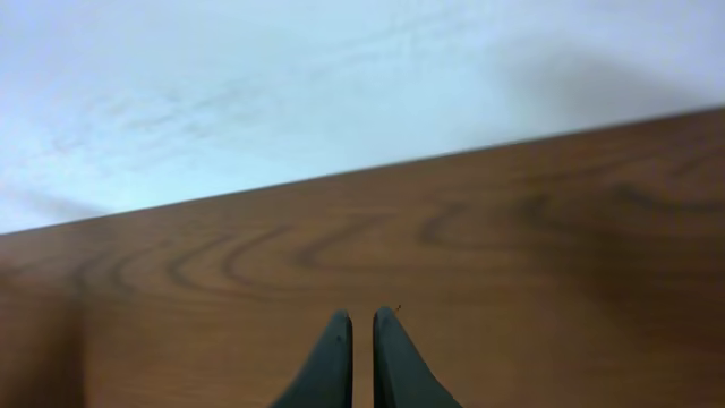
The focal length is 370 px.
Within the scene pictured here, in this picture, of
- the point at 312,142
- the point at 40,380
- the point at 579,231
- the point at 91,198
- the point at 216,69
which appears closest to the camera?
the point at 579,231

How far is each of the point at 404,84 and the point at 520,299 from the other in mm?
204

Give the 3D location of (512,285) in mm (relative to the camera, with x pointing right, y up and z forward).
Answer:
(126, -68, 300)

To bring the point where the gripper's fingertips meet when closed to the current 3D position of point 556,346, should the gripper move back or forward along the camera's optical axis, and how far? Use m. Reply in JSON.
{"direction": "forward", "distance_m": 0.172}

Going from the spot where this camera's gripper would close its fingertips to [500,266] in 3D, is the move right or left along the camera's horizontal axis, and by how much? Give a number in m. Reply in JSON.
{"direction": "right", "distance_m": 0.120}

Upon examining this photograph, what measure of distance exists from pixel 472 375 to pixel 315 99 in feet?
0.886

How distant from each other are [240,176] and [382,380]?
16.99 inches

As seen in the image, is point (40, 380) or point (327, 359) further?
point (40, 380)

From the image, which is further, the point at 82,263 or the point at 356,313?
the point at 82,263

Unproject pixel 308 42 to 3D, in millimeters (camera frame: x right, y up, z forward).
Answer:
(-41, 129, 296)

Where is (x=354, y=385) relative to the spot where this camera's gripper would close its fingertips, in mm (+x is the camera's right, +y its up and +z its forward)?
(-4, -120, 214)

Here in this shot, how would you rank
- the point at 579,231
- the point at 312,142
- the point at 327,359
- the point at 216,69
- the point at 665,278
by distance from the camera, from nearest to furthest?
1. the point at 327,359
2. the point at 665,278
3. the point at 579,231
4. the point at 216,69
5. the point at 312,142

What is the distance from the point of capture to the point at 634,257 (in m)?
0.276

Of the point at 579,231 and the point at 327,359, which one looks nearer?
the point at 327,359

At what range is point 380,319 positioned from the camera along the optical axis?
0.276 ft

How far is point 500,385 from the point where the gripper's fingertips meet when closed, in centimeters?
22.5

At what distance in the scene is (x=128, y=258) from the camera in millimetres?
518

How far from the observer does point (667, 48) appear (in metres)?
0.275

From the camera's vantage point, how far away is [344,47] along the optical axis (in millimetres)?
296

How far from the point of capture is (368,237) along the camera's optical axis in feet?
1.244

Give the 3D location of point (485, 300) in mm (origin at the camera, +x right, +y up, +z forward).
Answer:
(104, -81, 302)

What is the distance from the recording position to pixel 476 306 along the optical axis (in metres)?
0.303

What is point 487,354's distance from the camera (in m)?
0.282

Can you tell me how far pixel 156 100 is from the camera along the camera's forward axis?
1.195ft

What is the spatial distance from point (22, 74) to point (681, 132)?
607mm

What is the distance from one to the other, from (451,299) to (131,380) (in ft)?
1.185

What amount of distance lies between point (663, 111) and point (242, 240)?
44.7cm
